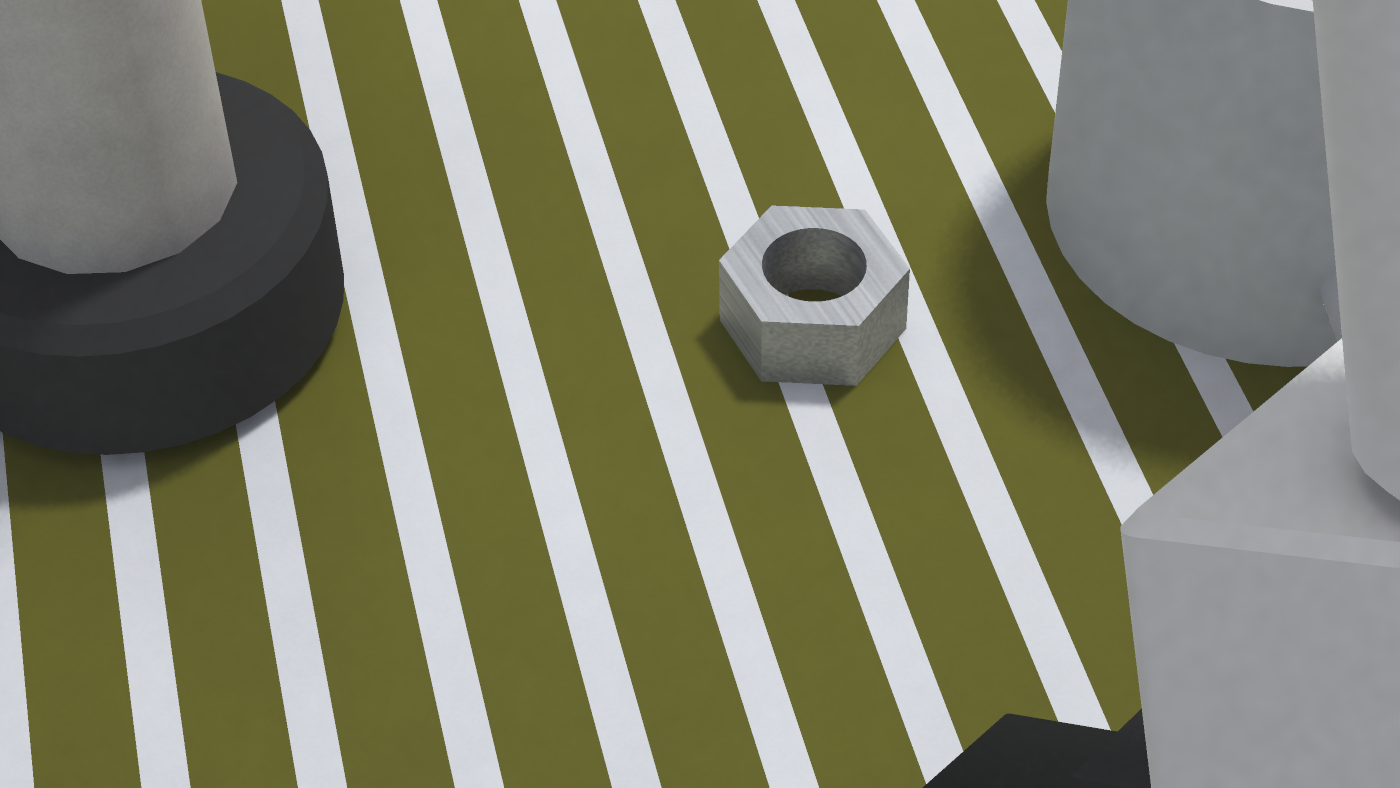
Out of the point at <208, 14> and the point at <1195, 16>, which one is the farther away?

The point at <208, 14>

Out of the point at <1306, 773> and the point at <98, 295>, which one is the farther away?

The point at <98, 295>

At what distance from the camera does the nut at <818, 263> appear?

0.519 m

